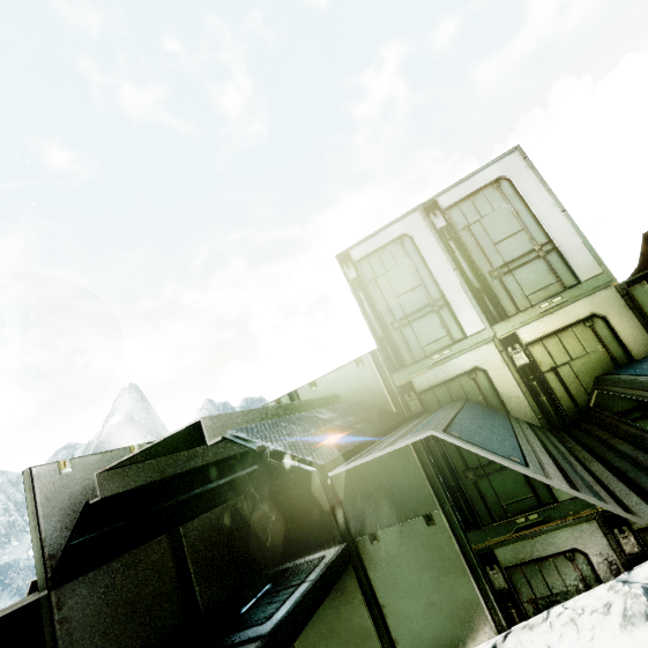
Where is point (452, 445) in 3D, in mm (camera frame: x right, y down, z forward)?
(2038, 1912, 5838)

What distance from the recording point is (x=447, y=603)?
5608 mm

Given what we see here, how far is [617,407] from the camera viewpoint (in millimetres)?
5012

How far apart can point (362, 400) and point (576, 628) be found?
3.87 meters

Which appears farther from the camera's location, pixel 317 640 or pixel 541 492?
pixel 317 640

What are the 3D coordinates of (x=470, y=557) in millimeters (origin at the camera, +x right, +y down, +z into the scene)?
(2197, 3471, 5544)

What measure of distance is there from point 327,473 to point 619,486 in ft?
7.11

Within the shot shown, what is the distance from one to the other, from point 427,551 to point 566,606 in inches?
72.0

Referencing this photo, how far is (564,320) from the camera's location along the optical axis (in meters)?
5.36

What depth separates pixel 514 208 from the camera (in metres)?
5.83

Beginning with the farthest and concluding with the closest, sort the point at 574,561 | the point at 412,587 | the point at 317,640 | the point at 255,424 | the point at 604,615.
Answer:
1. the point at 317,640
2. the point at 412,587
3. the point at 574,561
4. the point at 604,615
5. the point at 255,424

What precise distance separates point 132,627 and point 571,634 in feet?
17.2

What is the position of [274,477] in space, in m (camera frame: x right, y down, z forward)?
(-0.91, 2.86, 7.03)

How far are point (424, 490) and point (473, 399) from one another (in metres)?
1.65

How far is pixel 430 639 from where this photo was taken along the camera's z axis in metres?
5.65

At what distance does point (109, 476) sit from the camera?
416 cm

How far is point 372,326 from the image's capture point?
662 centimetres

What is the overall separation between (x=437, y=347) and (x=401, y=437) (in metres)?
3.08

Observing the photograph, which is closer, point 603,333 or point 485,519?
point 603,333

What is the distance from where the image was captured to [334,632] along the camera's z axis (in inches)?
247

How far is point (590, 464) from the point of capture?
3345 mm

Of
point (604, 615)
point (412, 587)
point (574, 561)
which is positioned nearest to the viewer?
point (604, 615)

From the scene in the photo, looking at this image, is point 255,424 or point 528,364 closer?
point 255,424
